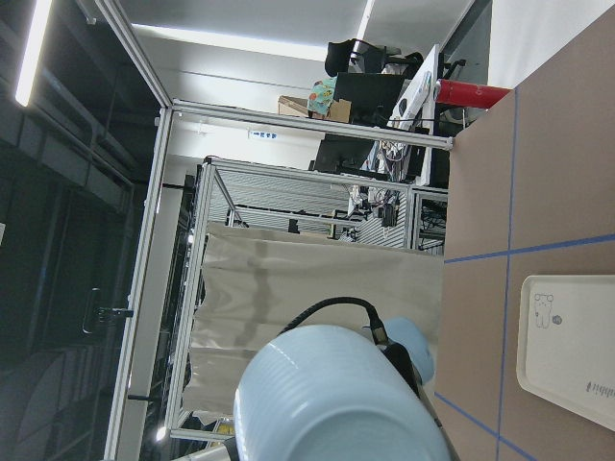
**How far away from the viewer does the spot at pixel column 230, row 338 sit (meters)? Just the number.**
1.887

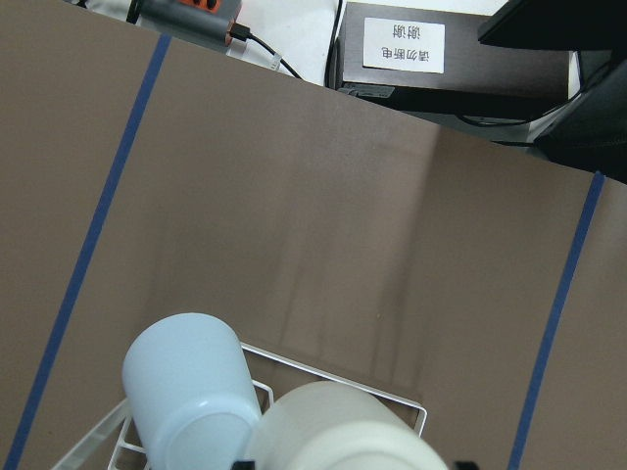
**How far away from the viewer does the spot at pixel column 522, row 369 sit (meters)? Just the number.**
0.394

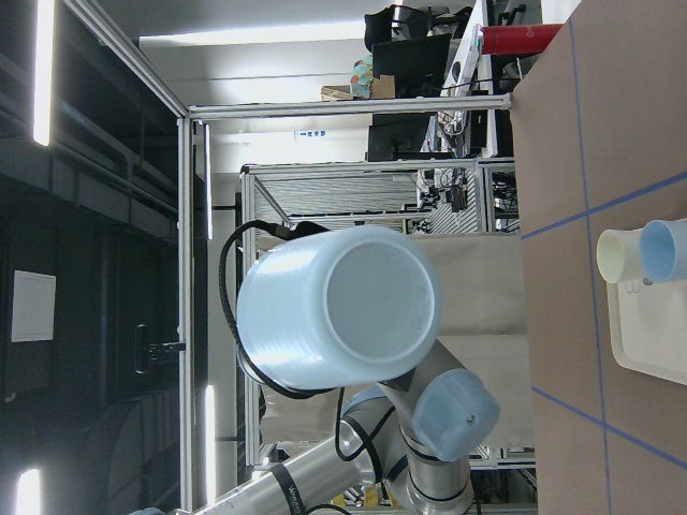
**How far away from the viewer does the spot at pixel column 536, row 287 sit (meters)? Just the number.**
1.247

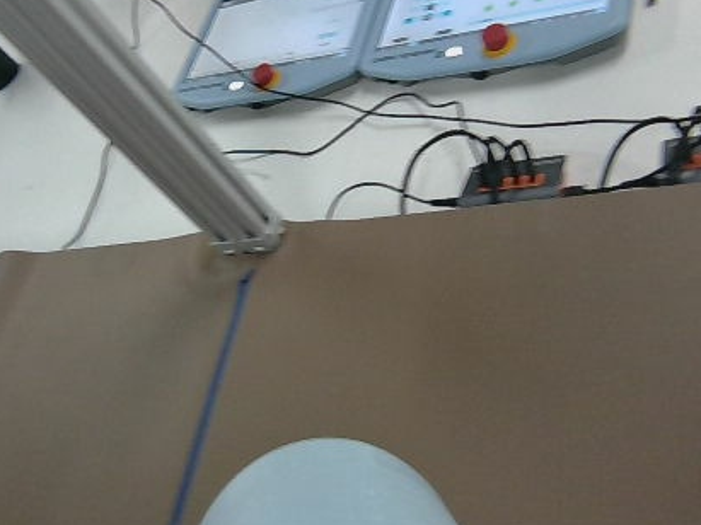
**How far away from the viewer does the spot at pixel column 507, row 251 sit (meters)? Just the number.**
0.614

